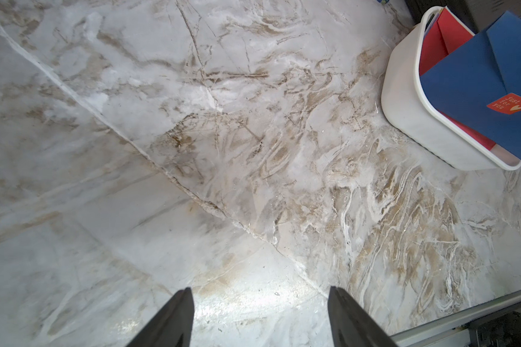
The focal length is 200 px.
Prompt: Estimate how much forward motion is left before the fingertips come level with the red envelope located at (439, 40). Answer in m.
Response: 0.264 meters

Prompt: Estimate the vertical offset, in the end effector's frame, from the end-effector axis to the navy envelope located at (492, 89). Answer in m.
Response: up by 0.071 meters

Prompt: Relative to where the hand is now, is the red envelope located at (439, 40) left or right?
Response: right

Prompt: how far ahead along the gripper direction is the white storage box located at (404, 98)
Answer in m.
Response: 0.222 meters

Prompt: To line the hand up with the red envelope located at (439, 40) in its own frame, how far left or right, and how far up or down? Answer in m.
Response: right by 0.240 meters, up by 0.126 meters

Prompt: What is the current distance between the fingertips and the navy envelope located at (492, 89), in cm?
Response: 37.1 centimeters

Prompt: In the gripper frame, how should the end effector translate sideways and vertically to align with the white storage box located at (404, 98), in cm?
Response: right by 18.8 centimeters, up by 6.0 centimeters

